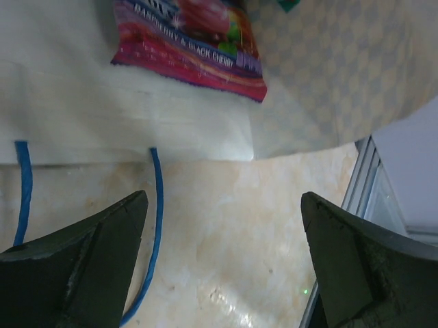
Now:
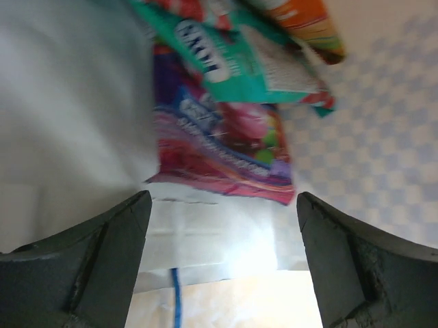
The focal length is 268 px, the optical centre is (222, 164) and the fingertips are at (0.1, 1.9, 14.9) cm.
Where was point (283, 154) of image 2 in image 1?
[250, 50]
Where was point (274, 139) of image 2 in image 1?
[239, 34]
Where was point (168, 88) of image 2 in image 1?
out of view
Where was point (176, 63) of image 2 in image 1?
out of view
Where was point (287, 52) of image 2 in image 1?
out of view
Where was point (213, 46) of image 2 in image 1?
out of view
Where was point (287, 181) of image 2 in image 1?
[256, 74]
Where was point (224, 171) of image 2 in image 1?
[185, 56]
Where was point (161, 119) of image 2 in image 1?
[118, 6]
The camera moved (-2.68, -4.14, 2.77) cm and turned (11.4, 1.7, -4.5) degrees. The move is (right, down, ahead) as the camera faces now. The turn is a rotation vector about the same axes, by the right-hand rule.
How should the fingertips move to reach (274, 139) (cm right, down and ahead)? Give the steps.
Match in image 1: (239, 34)
Lens distortion: small
Corrected for the turn = (239, 34) rotated by (-11.4, -1.7, 4.5) degrees = (238, 96)
Parallax in y = 96 − 139 = -43 px
Pixels from centre = 96 − 164 = -68 px
Depth = (focal length × move down − pixels from centre × move ahead) ÷ parallax = (268 × (-4.14) − (-68) × 2.77) ÷ (-43) = (-1109.52 − (-188.36)) ÷ (-43) = -921.16 ÷ (-43) = 21.4 cm
Right of the camera = (x − centre x) × depth ÷ focal length = (274 − 222) × 21.4 ÷ 268 = 4.2 cm
Down from the camera = (y − centre y) × depth ÷ focal length = (139 − 164) × 21.4 ÷ 268 = -2.0 cm
Offset = (right, down, depth) − fingertips = (4.2, -2.0, 21.4) − (0.1, 1.9, 14.9) = (4.1, -3.9, 6.5) cm
If I closed now, would that point be between the fingertips? no
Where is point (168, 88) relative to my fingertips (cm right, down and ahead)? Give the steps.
Match in image 1: out of view, so can't triangulate
Depth ≈ 14.9 cm
Right of the camera = (x − centre x) × depth ÷ focal length = (168 − 222) × 14.9 ÷ 268 = -3.0 cm
Down from the camera = (y − centre y) × depth ÷ focal length = (88 − 164) × 14.9 ÷ 268 = -4.2 cm
Offset = (right, down, depth) − fingertips = (-3.0, -4.2, 14.9) − (0.1, 1.9, 14.9) = (-3.1, -6.1, 0.0) cm
If I closed now, would that point be between the fingertips? no
